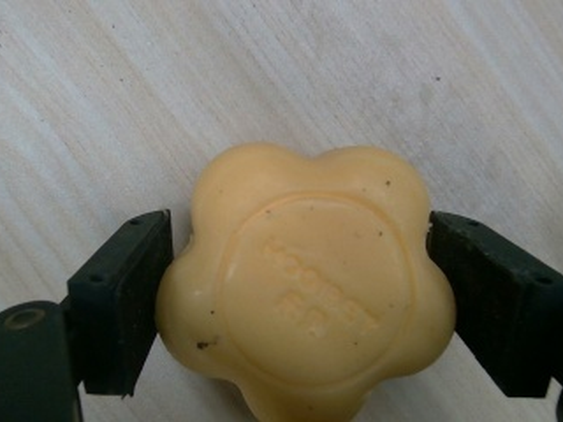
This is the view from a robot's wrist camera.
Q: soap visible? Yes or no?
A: Yes.
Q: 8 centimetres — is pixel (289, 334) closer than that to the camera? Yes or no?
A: Yes.
